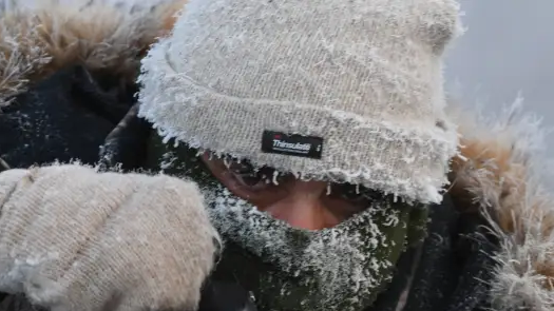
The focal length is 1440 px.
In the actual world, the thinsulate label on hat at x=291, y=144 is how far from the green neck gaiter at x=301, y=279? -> About 11.3 centimetres apart.
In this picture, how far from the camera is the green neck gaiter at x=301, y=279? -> Its depth is about 119.4 centimetres.
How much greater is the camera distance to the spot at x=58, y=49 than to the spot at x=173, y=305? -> Estimated 39.1 centimetres.
